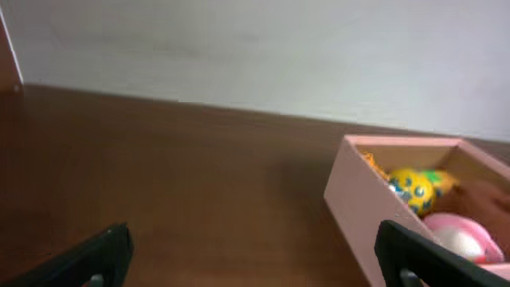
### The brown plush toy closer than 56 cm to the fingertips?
yes

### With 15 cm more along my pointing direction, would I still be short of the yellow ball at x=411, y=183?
yes

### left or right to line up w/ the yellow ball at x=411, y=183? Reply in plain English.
From what I can see, right.

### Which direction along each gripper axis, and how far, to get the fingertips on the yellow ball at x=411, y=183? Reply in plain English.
Go 20.1 cm to the right, 12.0 cm down and 20.5 cm forward.

